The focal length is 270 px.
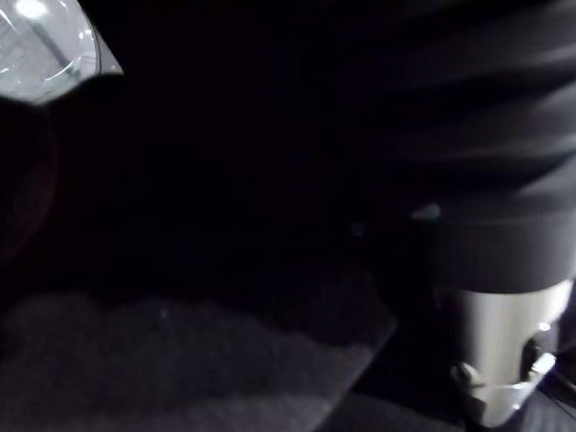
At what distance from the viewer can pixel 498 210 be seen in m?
0.064

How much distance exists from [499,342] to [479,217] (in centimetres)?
4.3

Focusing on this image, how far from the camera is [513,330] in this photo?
0.252 feet

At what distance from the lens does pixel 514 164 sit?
0.058m

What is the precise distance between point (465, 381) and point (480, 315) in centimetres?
2.8

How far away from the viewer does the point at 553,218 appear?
0.202ft

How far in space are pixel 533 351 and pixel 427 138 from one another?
7.3cm

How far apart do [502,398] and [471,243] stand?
60 mm

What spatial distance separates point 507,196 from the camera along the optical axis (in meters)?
0.062

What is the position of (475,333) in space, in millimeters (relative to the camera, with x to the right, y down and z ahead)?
(57, 36, 81)

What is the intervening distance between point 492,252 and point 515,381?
51mm

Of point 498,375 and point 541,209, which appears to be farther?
point 498,375

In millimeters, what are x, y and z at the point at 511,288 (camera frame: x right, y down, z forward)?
(59, 19, 71)

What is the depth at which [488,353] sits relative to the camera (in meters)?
0.082

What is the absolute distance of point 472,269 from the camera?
0.073 m

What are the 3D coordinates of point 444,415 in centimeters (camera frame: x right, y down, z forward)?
(5.6, 7.1, 9.5)

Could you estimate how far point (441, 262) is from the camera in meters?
0.078

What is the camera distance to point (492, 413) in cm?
8.8

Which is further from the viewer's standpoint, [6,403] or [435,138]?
[6,403]

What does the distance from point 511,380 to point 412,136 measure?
0.085 meters
